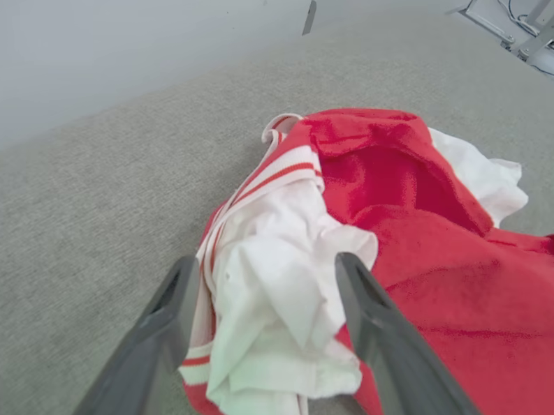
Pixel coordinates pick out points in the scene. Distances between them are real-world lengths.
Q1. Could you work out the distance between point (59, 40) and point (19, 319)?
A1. ~25.1cm

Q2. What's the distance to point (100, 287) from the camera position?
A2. Depth: 19.3cm.

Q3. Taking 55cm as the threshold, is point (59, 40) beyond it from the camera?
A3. no

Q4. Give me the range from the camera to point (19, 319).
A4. The camera is 17.8cm from point (19, 319).

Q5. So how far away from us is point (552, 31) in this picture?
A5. Looks like 91.2cm.

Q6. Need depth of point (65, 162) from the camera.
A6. Roughly 23.9cm.

